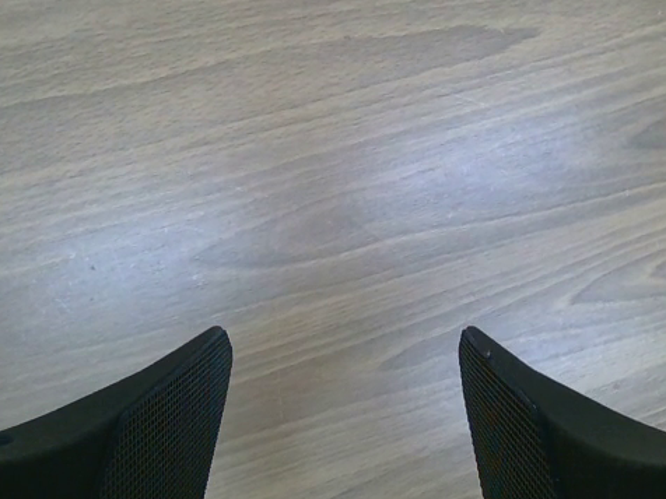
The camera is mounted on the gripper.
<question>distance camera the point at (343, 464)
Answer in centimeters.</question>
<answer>That's 24.0 cm.</answer>
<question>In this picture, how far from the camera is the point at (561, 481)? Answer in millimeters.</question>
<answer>The point at (561, 481) sits about 71 mm away.</answer>
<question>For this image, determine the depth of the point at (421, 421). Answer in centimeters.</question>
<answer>It's about 24.5 cm away.</answer>
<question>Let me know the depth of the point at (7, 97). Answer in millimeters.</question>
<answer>233 mm or so.</answer>
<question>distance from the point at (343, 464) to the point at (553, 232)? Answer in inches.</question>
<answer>The distance is about 5.8 in.</answer>
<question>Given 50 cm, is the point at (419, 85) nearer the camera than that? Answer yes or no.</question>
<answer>Yes.</answer>
